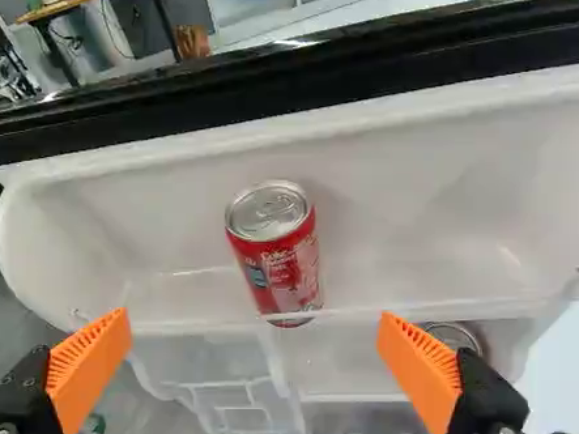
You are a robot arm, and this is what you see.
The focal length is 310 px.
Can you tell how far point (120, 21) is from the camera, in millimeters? About 2531 millimeters.
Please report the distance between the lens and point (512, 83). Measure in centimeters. About 17.7 centimeters.
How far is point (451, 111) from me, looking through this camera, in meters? About 0.181 meters.
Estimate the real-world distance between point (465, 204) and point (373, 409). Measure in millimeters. About 480 millimeters.
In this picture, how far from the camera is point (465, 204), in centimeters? About 24.3 centimeters.
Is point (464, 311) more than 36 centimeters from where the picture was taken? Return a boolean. False
